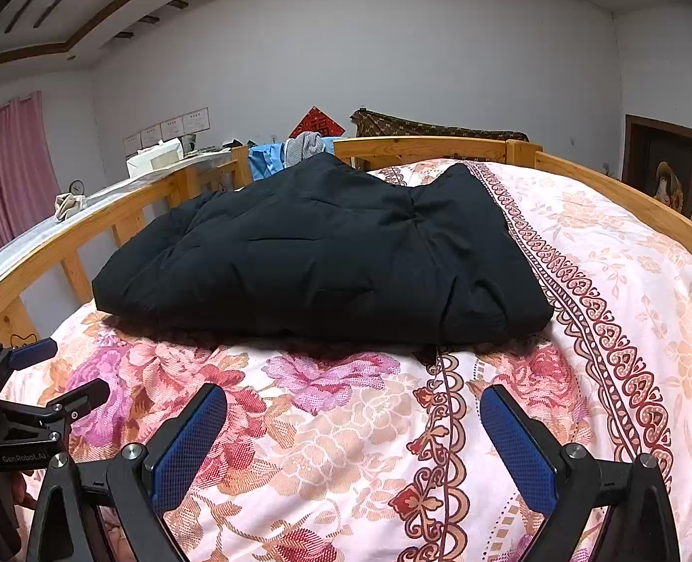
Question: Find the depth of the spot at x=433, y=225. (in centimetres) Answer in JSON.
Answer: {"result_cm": 31.5}

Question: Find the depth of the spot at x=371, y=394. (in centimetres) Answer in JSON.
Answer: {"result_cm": 21.1}

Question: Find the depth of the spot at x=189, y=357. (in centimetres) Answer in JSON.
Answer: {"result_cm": 26.5}

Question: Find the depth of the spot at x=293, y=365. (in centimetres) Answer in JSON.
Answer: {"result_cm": 25.2}

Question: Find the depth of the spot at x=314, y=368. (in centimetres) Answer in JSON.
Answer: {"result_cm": 24.6}

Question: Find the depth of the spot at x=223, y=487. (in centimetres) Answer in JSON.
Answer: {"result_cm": 14.2}

